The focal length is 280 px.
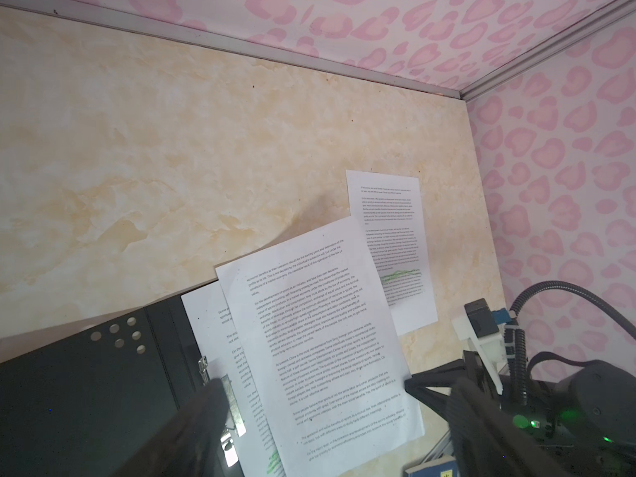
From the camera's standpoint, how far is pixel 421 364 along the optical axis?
1.798 ft

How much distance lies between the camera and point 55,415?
0.868 feet

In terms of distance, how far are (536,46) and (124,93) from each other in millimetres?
862

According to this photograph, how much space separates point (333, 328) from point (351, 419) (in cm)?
11.1

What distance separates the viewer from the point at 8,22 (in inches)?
11.36

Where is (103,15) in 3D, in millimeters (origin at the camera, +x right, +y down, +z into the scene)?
(-244, -239, 335)

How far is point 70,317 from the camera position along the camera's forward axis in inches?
11.37

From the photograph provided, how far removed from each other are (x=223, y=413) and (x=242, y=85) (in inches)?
16.36

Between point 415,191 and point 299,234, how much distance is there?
309mm

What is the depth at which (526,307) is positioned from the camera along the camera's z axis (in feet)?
2.60

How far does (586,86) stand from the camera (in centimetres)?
59.9

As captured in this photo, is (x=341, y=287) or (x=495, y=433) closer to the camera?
(x=495, y=433)

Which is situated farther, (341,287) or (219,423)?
(341,287)

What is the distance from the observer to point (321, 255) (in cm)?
38.8

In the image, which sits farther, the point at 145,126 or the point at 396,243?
the point at 396,243

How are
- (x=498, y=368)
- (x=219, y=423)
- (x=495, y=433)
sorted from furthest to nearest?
(x=498, y=368) > (x=219, y=423) > (x=495, y=433)

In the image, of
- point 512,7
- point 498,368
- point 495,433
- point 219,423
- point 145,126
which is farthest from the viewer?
point 512,7

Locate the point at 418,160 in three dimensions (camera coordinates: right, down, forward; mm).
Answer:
(233, -168, 621)

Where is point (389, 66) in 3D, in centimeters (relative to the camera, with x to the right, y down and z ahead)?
(15.6, -34.9, 59.0)

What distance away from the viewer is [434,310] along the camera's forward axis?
592 mm

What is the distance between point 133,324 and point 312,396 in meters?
0.23

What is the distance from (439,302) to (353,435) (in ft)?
1.13

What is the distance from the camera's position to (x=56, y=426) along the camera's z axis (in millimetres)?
264
